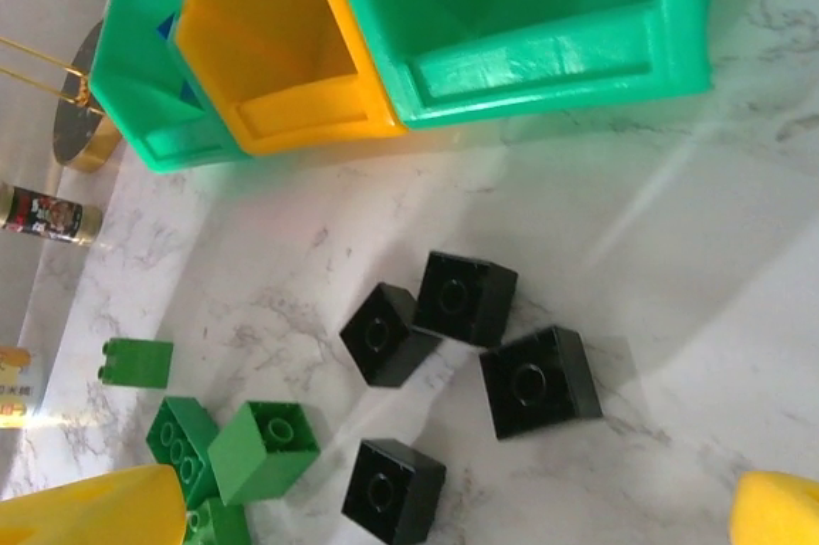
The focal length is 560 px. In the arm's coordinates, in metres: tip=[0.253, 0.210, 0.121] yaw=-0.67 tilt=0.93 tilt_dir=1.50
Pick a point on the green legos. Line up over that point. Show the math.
Green legos: pixel (263, 449)
Spot straight below the gripper: (665, 476)
Offset right in the image: about -0.166 m
Offset up in the image: about 0.009 m
Image right, in the arm's axes = (cos(yaw), sin(yaw)) = (cos(-0.67), sin(-0.67)) = (0.784, -0.621)
Image up, in the arm's axes = (-sin(yaw), cos(yaw)) = (0.621, 0.784)
Move = offset right * image right + offset up * image up = -0.166 * (0.784, -0.621) + 0.009 * (0.621, 0.784) = (-0.125, 0.110) m
New position = tip + move = (0.253, 0.210) + (-0.125, 0.110) = (0.128, 0.320) m
Distance to move = sqrt((-0.125)^2 + 0.110^2) = 0.167 m
Lined up to begin with (within 0.02 m)? 0.167 >= 0.02, so no
